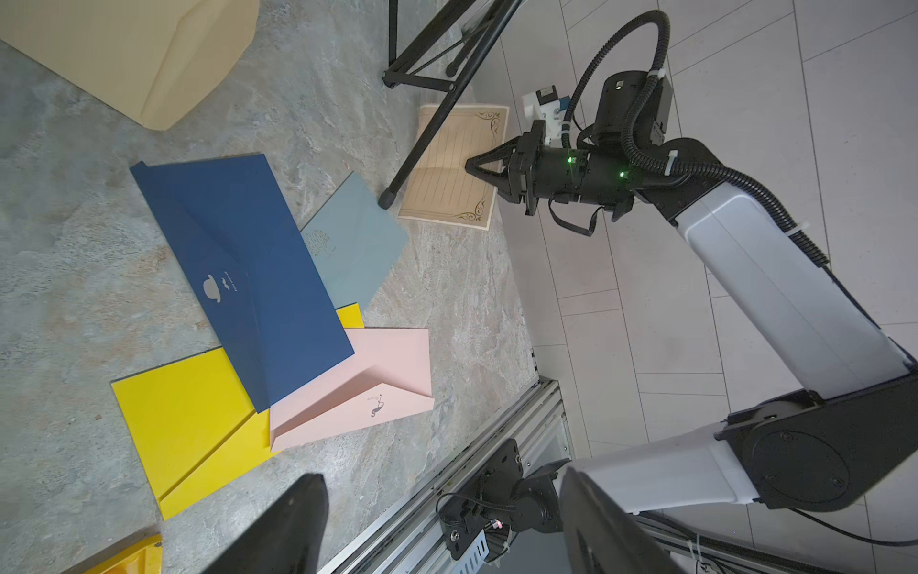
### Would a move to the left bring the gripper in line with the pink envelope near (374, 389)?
Yes.

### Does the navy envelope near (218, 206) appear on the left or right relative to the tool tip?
Left.

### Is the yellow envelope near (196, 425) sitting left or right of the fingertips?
Left.

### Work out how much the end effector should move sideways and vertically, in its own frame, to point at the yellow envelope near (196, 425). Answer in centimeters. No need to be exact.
Left by 21cm / down by 12cm.

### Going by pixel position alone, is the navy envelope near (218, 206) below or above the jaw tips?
Above.

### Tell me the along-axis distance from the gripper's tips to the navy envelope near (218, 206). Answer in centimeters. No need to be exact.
About 24cm.

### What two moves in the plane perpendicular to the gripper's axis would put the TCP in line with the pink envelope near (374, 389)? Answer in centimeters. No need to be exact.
Left by 8cm / down by 16cm.

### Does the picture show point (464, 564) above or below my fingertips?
Below.

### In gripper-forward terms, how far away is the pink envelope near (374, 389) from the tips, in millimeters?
About 222mm.

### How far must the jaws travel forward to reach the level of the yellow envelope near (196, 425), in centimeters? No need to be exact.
About 14cm.

